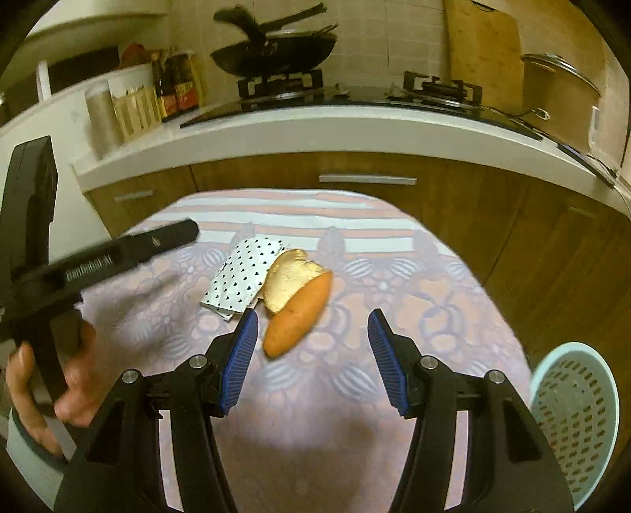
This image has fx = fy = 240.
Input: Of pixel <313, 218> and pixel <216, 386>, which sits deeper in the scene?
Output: It's pixel <313, 218>.
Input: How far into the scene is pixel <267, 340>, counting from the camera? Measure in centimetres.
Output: Roughly 16.9 cm.
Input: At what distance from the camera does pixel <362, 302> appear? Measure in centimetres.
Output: Its depth is about 20.6 cm.
